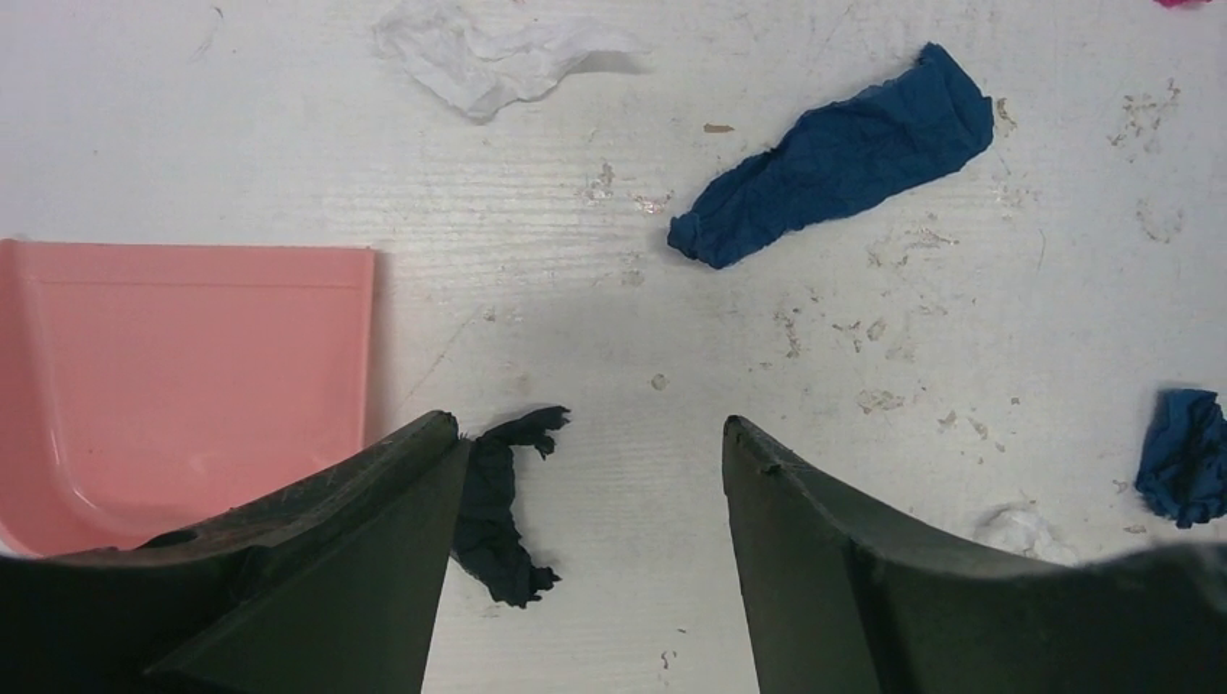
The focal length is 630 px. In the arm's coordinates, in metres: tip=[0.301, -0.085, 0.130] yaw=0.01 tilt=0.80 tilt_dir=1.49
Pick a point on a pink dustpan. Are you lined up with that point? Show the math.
Pink dustpan: pixel (185, 347)
Where the gripper would land if lowered straight down: (574, 369)
Offset right in the image ≈ -0.160 m
Offset up in the image ≈ 0.010 m
Image right, in the arm's axes = (cos(yaw), sin(yaw)) = (cos(0.01), sin(0.01)) = (1.000, 0.010)
Image up, in the arm's axes = (-sin(yaw), cos(yaw)) = (-0.010, 1.000)
Move = offset right × image right + offset up × image up = -0.160 × (1.000, 0.010) + 0.010 × (-0.010, 1.000) = (-0.160, 0.008) m
New position = tip + move = (0.301, -0.085) + (-0.160, 0.008) = (0.141, -0.077) m
Length of the move = √((-0.160)² + 0.008²) = 0.160 m
Lined up (within 0.02 m)? 0.160 ≥ 0.02, so no
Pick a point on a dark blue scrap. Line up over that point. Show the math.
Dark blue scrap: pixel (871, 145)
Where the gripper would land if lowered straight down: (574, 369)
Offset right in the image ≈ 0.122 m
Offset up in the image ≈ 0.094 m
Image right, in the arm's axes = (cos(yaw), sin(yaw)) = (cos(0.01), sin(0.01)) = (1.000, 0.010)
Image up, in the arm's axes = (-sin(yaw), cos(yaw)) = (-0.010, 1.000)
Move = offset right × image right + offset up × image up = 0.122 × (1.000, 0.010) + 0.094 × (-0.010, 1.000) = (0.121, 0.095) m
New position = tip + move = (0.301, -0.085) + (0.121, 0.095) = (0.422, 0.010) m
Length of the move = √(0.121² + 0.095²) = 0.154 m
Lined up before moving (within 0.02 m)? 0.154 ≥ 0.02, so no
